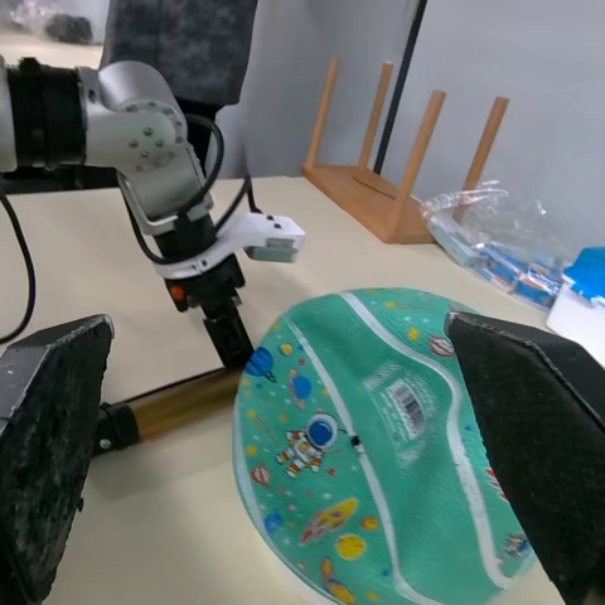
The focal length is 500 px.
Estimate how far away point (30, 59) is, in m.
0.285
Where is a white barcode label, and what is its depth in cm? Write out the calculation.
Location: (406, 403)
Opposite edges: (395, 382), (421, 431)
Apparent size = sqrt((421 - 395)^2 + (431 - 382)^2) = 55 px
Physical size ≈ 2.7 cm
Distance = focal length * physical size / apparent size = 500 * 2.7 / 55 = 24.5 cm
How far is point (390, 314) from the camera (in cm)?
25.7
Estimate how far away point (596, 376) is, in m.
0.068
